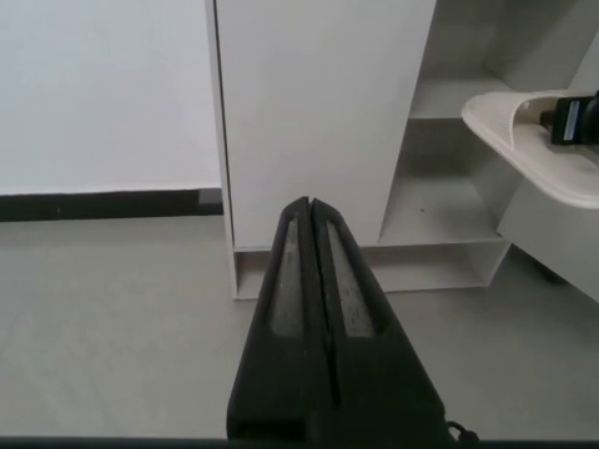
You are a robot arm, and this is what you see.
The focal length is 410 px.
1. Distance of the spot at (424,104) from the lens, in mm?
I'd estimate 505 mm.
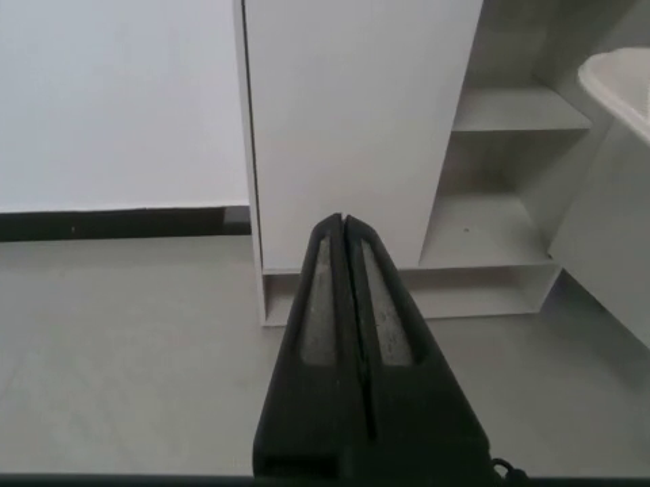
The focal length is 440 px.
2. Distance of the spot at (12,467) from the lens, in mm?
I'd estimate 464 mm.
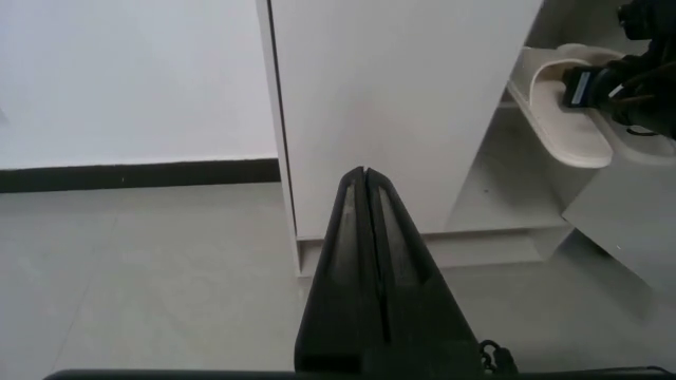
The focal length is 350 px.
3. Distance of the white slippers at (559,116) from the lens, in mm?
I'd estimate 302 mm.
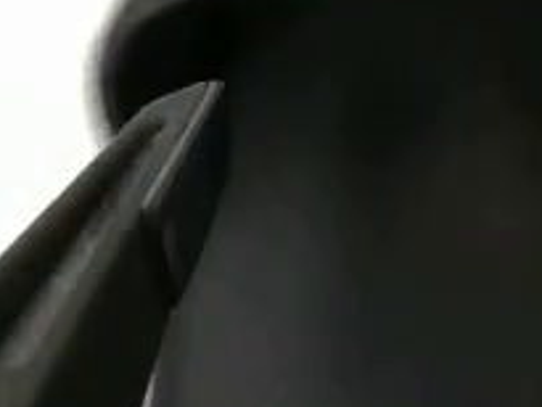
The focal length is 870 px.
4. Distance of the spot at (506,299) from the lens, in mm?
I'd estimate 146 mm.
